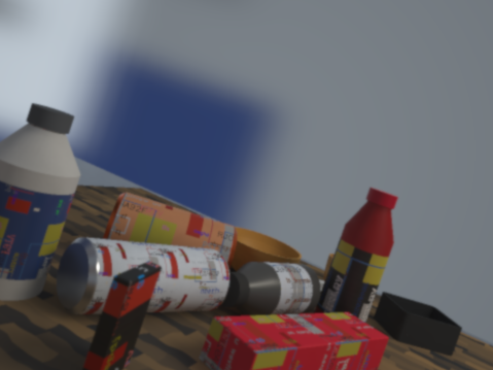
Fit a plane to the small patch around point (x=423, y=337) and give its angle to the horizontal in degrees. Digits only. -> 90
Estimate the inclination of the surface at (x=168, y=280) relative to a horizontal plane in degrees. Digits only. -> 70
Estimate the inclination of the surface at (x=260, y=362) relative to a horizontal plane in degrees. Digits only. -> 90
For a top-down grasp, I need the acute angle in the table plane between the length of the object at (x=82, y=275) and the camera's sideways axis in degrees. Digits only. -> 44
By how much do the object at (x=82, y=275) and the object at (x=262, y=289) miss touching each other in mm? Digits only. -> 5
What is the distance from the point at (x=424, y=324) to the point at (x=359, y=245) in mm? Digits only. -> 136
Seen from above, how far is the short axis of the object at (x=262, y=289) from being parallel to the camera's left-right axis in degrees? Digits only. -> 42
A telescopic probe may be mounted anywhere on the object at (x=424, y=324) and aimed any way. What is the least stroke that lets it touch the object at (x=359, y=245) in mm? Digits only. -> 49
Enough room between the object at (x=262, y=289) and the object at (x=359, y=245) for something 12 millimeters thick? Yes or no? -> No
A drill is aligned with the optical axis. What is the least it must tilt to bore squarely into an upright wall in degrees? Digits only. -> 6
